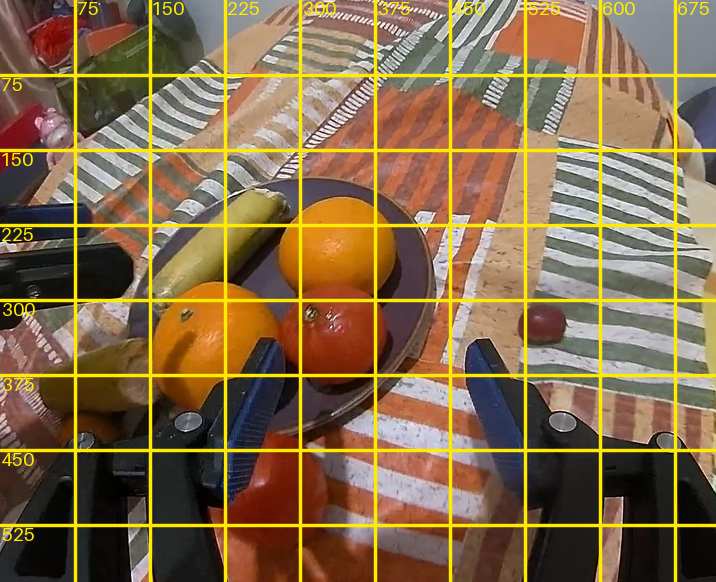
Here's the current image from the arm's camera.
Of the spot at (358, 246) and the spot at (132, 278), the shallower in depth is the spot at (132, 278).
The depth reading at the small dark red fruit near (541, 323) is 19 cm.
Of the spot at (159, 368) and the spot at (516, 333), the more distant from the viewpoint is the spot at (516, 333).
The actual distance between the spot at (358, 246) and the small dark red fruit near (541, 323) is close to 11 cm.
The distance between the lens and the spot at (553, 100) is 34 cm.
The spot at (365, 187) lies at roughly 27 cm from the camera.
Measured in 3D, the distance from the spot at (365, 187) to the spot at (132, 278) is 19 cm.
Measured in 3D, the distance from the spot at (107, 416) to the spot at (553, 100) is 48 cm.
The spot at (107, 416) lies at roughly 17 cm from the camera.
